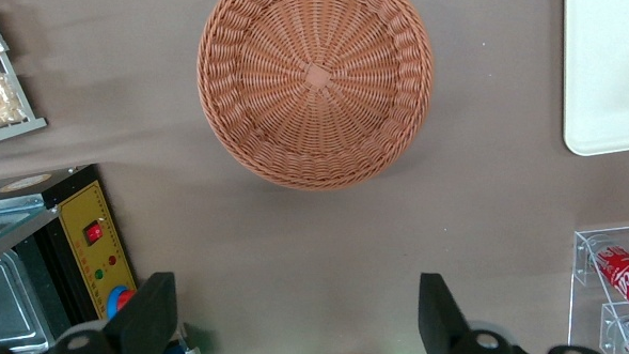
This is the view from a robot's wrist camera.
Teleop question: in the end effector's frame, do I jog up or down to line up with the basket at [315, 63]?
up
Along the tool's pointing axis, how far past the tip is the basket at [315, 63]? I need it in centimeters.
40.6 cm
